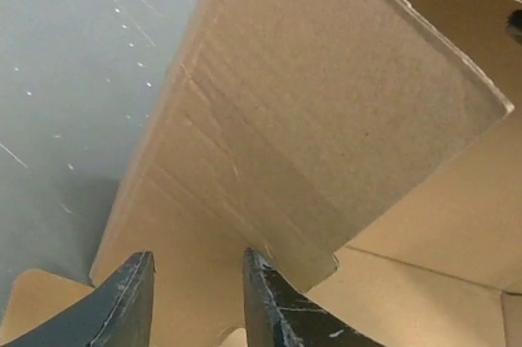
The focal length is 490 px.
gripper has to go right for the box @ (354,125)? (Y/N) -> Y
